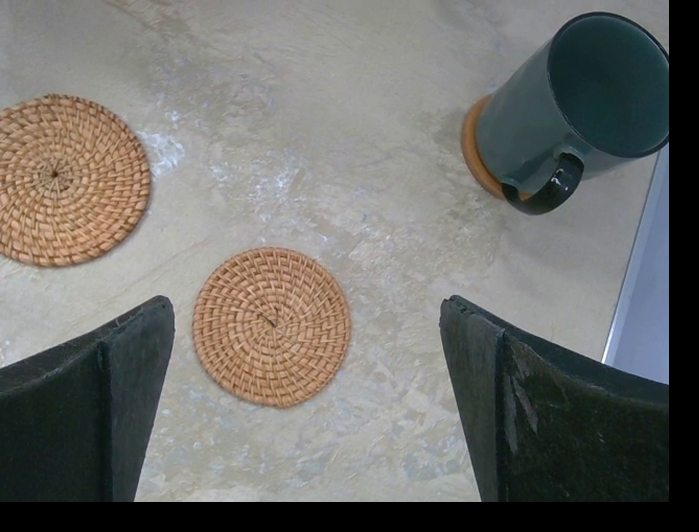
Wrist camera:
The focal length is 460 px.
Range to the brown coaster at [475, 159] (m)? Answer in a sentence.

By my estimate, the brown coaster at [475, 159] is 0.339 meters from the camera.

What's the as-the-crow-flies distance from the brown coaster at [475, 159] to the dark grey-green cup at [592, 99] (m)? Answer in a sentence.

The distance separating the brown coaster at [475, 159] and the dark grey-green cup at [592, 99] is roughly 0.087 meters.

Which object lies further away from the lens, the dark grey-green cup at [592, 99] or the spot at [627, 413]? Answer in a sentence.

Ranking the dark grey-green cup at [592, 99] and the spot at [627, 413] by depth, the farther comes out as the dark grey-green cup at [592, 99].

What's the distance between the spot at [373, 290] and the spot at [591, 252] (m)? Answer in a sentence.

The segment joining the spot at [373, 290] and the spot at [591, 252] has a length of 0.181 meters.

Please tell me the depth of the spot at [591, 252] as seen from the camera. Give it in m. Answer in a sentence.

The distance between the lens and the spot at [591, 252] is 0.358 meters.

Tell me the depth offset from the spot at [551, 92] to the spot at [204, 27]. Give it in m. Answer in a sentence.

Behind the spot at [551, 92], at a greater camera distance, sits the spot at [204, 27], by 0.058 meters.

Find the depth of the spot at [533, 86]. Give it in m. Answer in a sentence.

The distance between the camera and the spot at [533, 86] comes out to 0.266 meters.

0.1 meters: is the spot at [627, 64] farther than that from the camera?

Yes.

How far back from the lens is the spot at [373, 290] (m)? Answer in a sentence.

The distance from the camera to the spot at [373, 290] is 0.307 meters.

